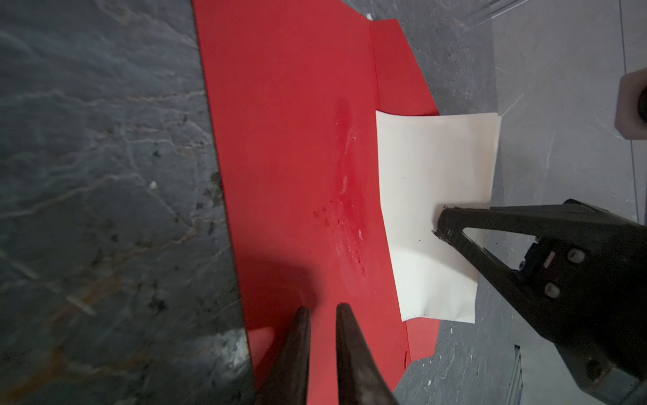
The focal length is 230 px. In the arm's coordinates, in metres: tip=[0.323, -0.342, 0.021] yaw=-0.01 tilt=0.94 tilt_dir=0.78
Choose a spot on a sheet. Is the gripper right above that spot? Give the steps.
Sheet: pixel (436, 154)
Spot straight below the gripper: (309, 317)
Gap right in the image ≈ 0.084 m
Gap up in the image ≈ 0.081 m
Image right, in the arm's axes = (cos(yaw), sin(yaw)) = (cos(-0.01), sin(-0.01)) = (1.000, -0.010)
Image up, in the arm's axes = (-sin(yaw), cos(yaw)) = (0.010, 1.000)
Move = gap right × image right + gap up × image up = 0.084 × (1.000, -0.010) + 0.081 × (0.010, 1.000) = (0.085, 0.080) m
Goal = tip + move = (0.323, -0.342) + (0.085, 0.080) = (0.408, -0.262) m
Length of the move = √(0.085² + 0.080²) = 0.117 m
Lined up (within 0.02 m)? 0.117 ≥ 0.02, so no
